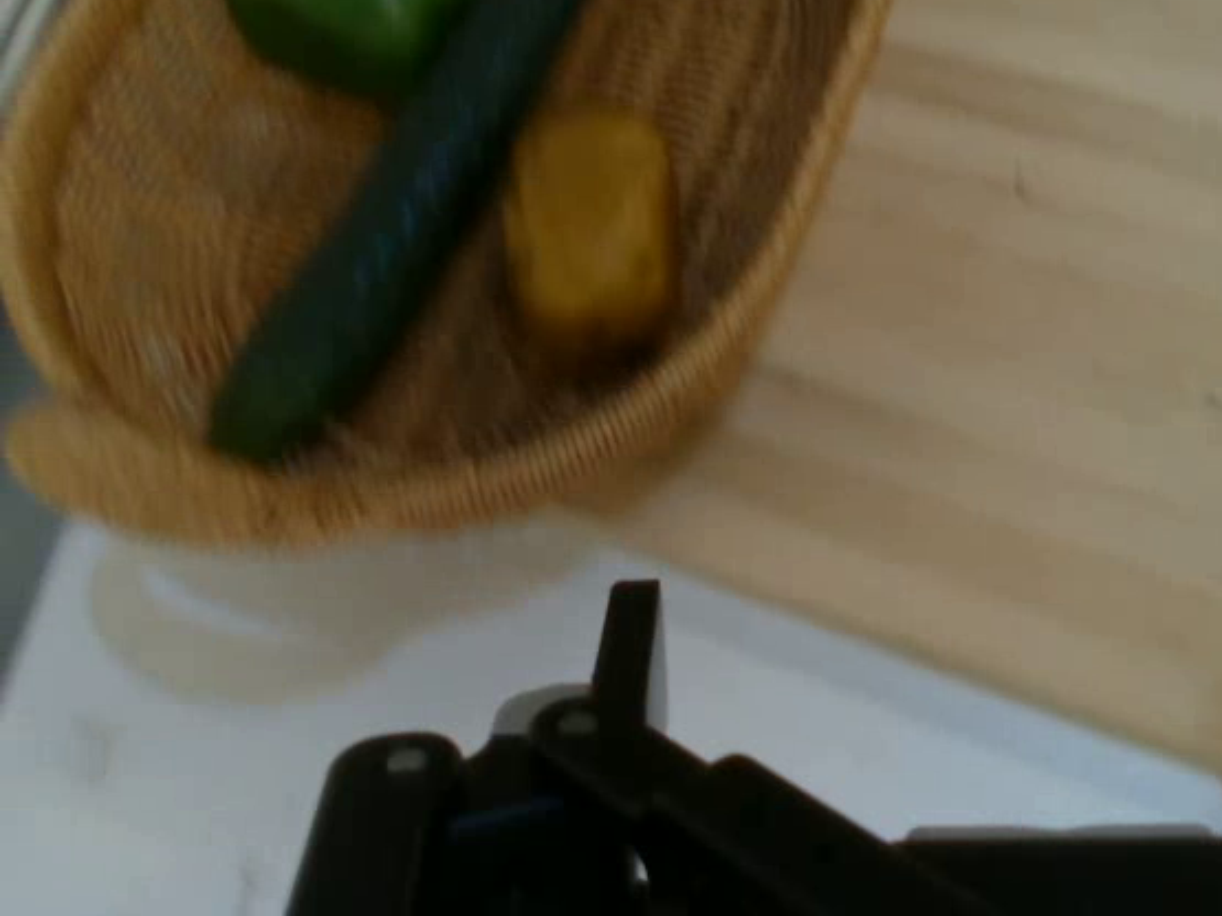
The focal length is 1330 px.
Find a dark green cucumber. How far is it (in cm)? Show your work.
Position in the image: (331, 331)
Opposite edges: (392, 130), (490, 191)
Size in pixels = √((490 - 392)² + (191 - 130)²) = 115 px
Actual size ≈ 3.8 cm
Depth = focal length × actual size / size in pixels = 1330 × 3.8 / 115 = 43.9 cm
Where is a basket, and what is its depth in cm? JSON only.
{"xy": [172, 172], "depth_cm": 48.2}
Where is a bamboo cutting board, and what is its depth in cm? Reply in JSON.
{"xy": [1079, 386], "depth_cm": 44.8}
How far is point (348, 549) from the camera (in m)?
0.459
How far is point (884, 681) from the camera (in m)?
0.416
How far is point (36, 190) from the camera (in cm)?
43.7
